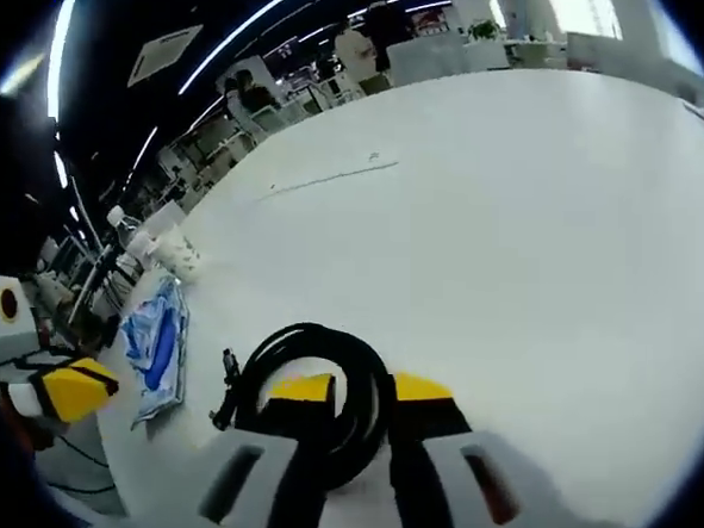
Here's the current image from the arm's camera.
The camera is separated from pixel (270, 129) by 252.3 centimeters.
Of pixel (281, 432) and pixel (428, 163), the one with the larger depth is pixel (428, 163).
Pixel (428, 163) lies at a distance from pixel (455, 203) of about 8.8 centimeters.
